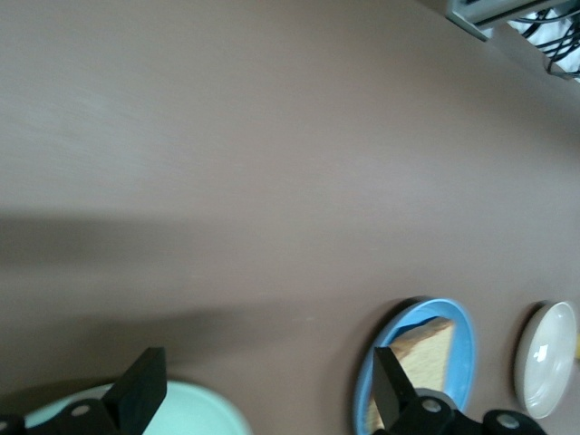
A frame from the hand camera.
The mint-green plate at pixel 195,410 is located 117 millimetres from the end effector's fingertips.
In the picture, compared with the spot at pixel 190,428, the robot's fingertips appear higher.
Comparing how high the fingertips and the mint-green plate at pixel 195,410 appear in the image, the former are higher.
